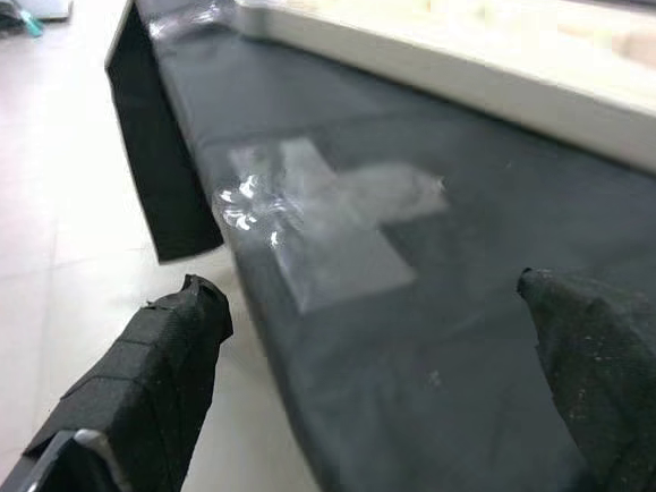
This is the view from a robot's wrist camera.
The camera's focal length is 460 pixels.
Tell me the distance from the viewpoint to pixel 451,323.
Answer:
about 184 mm
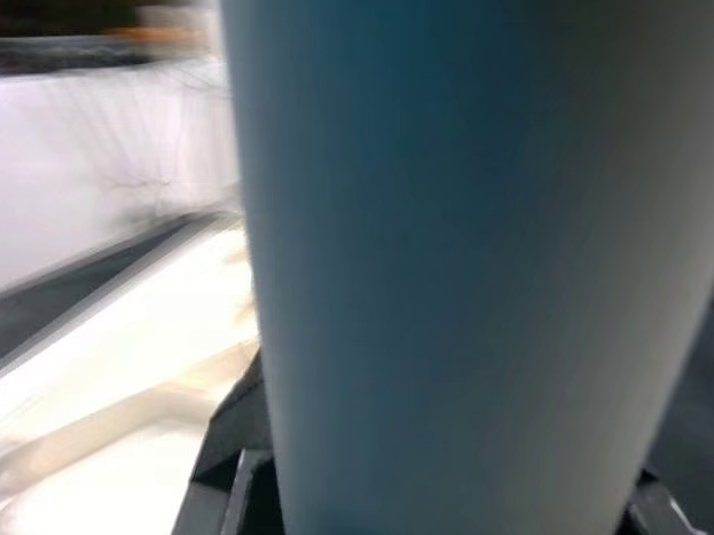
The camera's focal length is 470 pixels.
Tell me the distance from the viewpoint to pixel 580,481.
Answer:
about 65 mm
